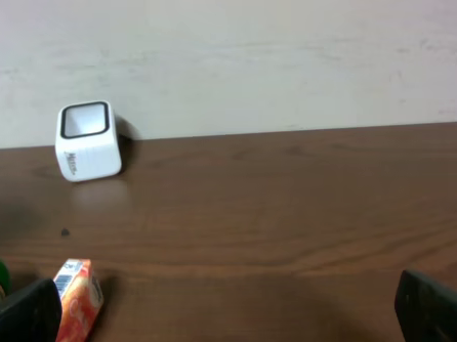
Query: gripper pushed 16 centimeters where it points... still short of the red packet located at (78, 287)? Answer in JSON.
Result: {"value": false}
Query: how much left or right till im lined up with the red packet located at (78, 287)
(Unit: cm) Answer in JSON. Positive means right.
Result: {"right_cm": -11.1}
